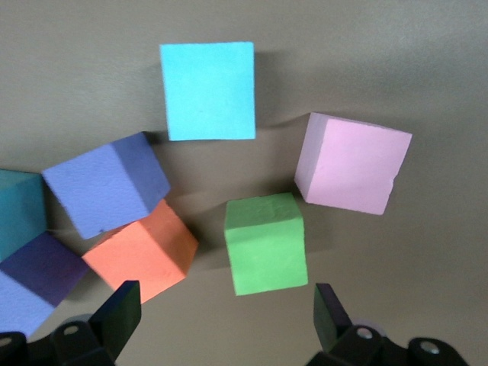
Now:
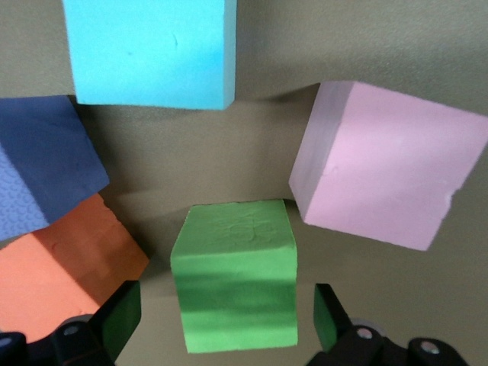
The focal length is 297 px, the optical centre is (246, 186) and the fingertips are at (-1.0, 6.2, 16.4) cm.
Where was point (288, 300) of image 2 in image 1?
[300, 253]
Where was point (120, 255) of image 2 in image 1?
[182, 238]
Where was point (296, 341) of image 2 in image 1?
[307, 282]
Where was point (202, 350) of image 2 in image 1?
[245, 292]
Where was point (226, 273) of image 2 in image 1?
[260, 238]
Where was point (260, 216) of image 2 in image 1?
[277, 203]
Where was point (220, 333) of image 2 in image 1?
[256, 279]
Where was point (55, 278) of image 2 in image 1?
[151, 249]
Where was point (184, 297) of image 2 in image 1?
[233, 256]
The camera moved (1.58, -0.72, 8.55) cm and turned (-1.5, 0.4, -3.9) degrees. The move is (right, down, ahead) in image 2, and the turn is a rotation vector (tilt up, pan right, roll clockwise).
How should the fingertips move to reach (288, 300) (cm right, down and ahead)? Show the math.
Match in image 1: (300, 253)
Lens distortion: small
With the camera's turn undone = (300, 253) rotated by (1.5, -0.4, 3.9) degrees = (293, 248)
Disparity in y = 248 - 300 = -52 px
Pixels from centre = 248 - 186 = 62 px
Depth = (focal length * move down - pixels from centre * move ahead) / disparity = (297 * (-0.72) - 62 * 8.55) / (-52) = (-213.84 - 530.1) / (-52) = -743.94 / (-52) = 14.3 cm
Right of the camera = (x - centre x) * depth / focal length = (288 - 246) * 14.3 / 297 = 2.0 cm
Down from the camera = (y - centre y) * depth / focal length = (300 - 186) * 14.3 / 297 = 5.5 cm
Offset = (right, down, depth) - fingertips = (2.0, 5.5, 14.3) - (-1.0, 6.2, 16.4) = (3.0, -0.7, -2.1) cm
Would the fingertips close on that exact spot? maybe
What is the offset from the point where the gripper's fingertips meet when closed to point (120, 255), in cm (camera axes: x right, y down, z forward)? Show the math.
Match in image 1: (182, 238)
Lens distortion: small
With the camera's turn undone = (182, 238) rotated by (1.5, -0.4, 3.9) degrees = (177, 226)
Disparity in x = 177 - 120 = 57 px
Pixels from centre = 177 - 246 = -69 px
Depth = (focal length * move right - pixels from centre * move ahead) / disparity = (297 * 1.58 - (-69) * 8.55) / 57 = (469.26 - (-589.95)) / 57 = 1059.21 / 57 = 18.6 cm
Right of the camera = (x - centre x) * depth / focal length = (120 - 246) * 18.6 / 297 = -7.9 cm
Down from the camera = (y - centre y) * depth / focal length = (255 - 186) * 18.6 / 297 = 4.3 cm
Offset = (right, down, depth) - fingertips = (-7.9, 4.3, 18.6) - (-1.0, 6.2, 16.4) = (-6.9, -1.9, 2.2) cm
Would the fingertips close on that exact spot? no
